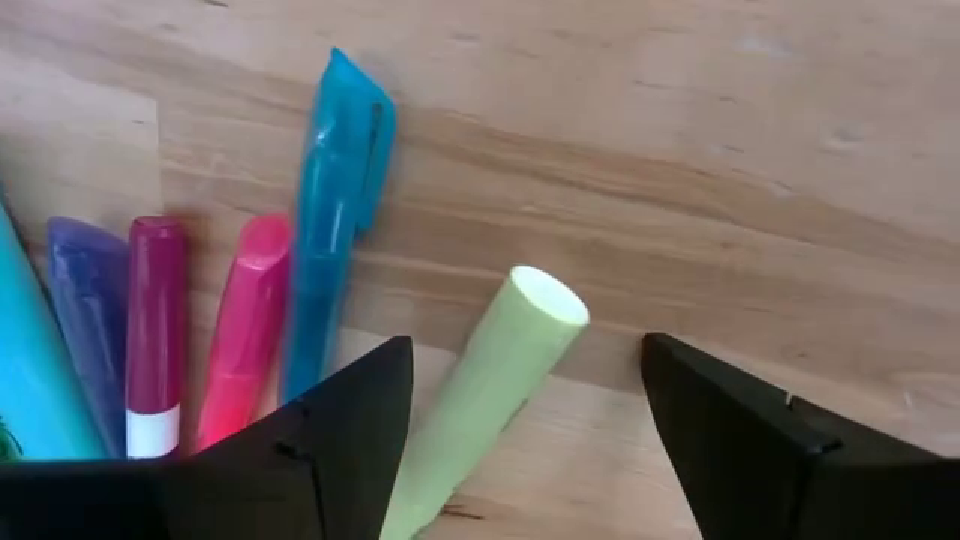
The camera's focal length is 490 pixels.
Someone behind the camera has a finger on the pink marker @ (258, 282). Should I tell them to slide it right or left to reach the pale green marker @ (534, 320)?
right
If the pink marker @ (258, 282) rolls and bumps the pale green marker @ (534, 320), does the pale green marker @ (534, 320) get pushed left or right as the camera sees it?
right
